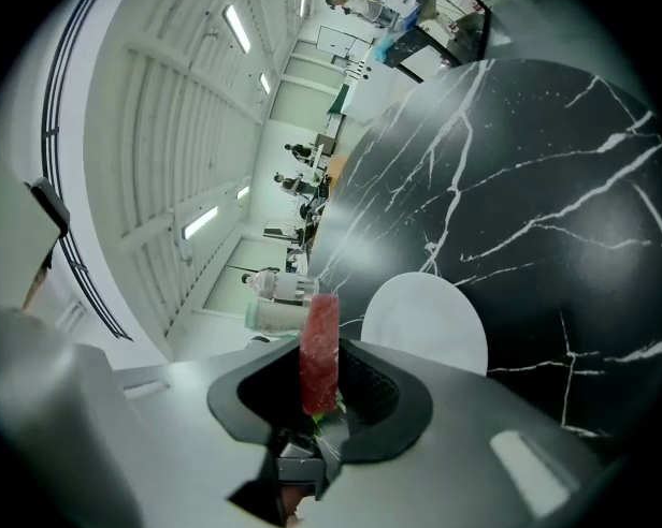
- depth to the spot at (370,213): 0.27 m
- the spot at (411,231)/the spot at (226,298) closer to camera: the spot at (411,231)
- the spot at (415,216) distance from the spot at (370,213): 0.11 m
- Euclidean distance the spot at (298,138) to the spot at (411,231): 6.50 m
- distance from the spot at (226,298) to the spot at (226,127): 4.00 m
